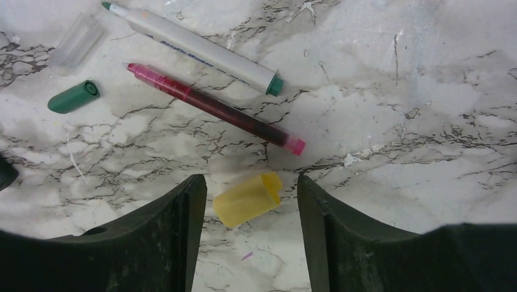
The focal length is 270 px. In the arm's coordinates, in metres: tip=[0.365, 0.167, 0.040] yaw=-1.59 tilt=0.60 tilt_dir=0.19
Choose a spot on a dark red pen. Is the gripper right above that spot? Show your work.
Dark red pen: at (213, 108)
Spot straight below the gripper: (257, 165)
Gap right in the image ≈ -0.024 m
Gap up in the image ≈ 0.038 m
Image right, in the arm's axes = (cos(yaw), sin(yaw)) = (cos(-1.59), sin(-1.59)) = (-0.019, -1.000)
Image up, in the arm's axes = (-sin(yaw), cos(yaw)) = (1.000, -0.019)
Move = gap right · image right + gap up · image up = -0.024 · (-0.019, -1.000) + 0.038 · (1.000, -0.019) = (0.038, 0.023) m
Goal = tip + move = (0.365, 0.167) + (0.038, 0.023) = (0.403, 0.190) m
Length of the move = √(0.038² + 0.023²) = 0.044 m
Lined up (within 0.02 m)? 0.044 ≥ 0.02, so no
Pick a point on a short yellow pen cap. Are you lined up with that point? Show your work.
Short yellow pen cap: at (246, 199)
Spot straight below the gripper: (257, 165)
Gap right in the image ≈ -0.005 m
Gap up in the image ≈ -0.017 m
Image right, in the arm's axes = (cos(yaw), sin(yaw)) = (cos(-1.59), sin(-1.59)) = (-0.019, -1.000)
Image up, in the arm's axes = (-sin(yaw), cos(yaw)) = (1.000, -0.019)
Move = gap right · image right + gap up · image up = -0.005 · (-0.019, -1.000) + (-0.017) · (1.000, -0.019) = (-0.017, 0.005) m
Goal = tip + move = (0.365, 0.167) + (-0.017, 0.005) = (0.348, 0.172) m
Length of the move = √((-0.017)² + 0.005²) = 0.018 m
Lined up (within 0.02 m)? 0.018 < 0.02, so yes
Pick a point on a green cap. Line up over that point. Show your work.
Green cap: at (74, 97)
Spot straight below the gripper: (257, 165)
Gap right in the image ≈ -0.115 m
Gap up in the image ≈ 0.045 m
Image right, in the arm's axes = (cos(yaw), sin(yaw)) = (cos(-1.59), sin(-1.59)) = (-0.019, -1.000)
Image up, in the arm's axes = (-sin(yaw), cos(yaw)) = (1.000, -0.019)
Move = gap right · image right + gap up · image up = -0.115 · (-0.019, -1.000) + 0.045 · (1.000, -0.019) = (0.047, 0.114) m
Goal = tip + move = (0.365, 0.167) + (0.047, 0.114) = (0.412, 0.281) m
Length of the move = √(0.047² + 0.114²) = 0.123 m
Lined up before moving (within 0.02 m)? 0.123 ≥ 0.02, so no
